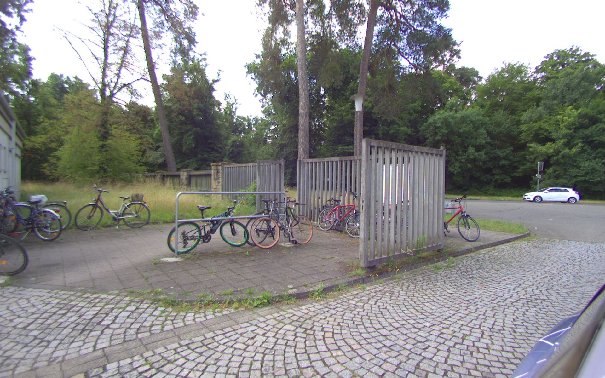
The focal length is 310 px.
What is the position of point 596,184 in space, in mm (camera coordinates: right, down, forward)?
(32581, -66, 34223)

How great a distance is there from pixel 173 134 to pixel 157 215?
1779 inches

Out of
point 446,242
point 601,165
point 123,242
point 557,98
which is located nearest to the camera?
point 123,242

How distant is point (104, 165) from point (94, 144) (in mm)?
1671

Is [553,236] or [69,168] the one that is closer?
[553,236]

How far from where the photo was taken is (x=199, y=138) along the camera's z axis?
49238 mm

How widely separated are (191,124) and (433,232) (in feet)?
166

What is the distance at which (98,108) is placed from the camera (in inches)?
825

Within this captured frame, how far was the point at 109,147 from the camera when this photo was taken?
79.6 ft

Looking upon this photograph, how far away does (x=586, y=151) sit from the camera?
3451 cm

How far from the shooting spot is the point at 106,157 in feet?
80.6

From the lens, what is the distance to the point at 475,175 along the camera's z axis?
155 feet

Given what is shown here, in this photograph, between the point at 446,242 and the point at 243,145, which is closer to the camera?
the point at 446,242

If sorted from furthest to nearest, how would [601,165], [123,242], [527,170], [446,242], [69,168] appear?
[527,170] > [601,165] > [69,168] > [446,242] > [123,242]

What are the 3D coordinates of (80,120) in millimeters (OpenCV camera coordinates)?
(-15259, -4403, 21888)

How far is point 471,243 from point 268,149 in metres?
39.6

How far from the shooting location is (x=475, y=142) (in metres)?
38.8

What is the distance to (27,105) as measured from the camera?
34.3 metres

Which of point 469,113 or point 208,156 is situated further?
point 208,156

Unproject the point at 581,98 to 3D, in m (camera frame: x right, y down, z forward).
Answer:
(34.70, -10.32, 38.40)

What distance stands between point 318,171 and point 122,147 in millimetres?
19776

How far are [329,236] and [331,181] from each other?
1970 millimetres

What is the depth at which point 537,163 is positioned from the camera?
39.0 metres
